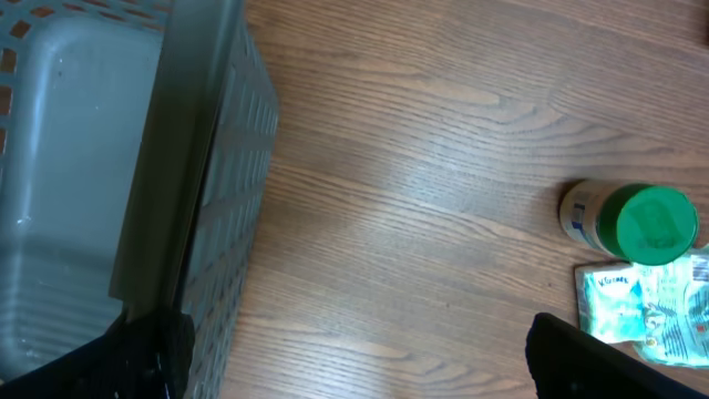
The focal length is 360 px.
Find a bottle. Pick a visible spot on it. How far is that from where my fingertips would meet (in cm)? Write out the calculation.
Where the fingertips would meet: at (352, 327), depth ≈ 9.5 cm
Bottle: at (634, 220), depth ≈ 28.5 cm
Forward = object depth − fingertip depth = 28.5 − 9.5 = 19.0 cm
Right of the fingertips ≈ 22.4 cm
Down from the fingertips ≈ -1.8 cm
Total distance = √(forward² + right² + down²) = √(19.0² + 22.4² + (-1.8)²) = 29.4 cm
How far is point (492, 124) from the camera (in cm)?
36.3
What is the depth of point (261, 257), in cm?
38.1
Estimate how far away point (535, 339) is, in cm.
9.2
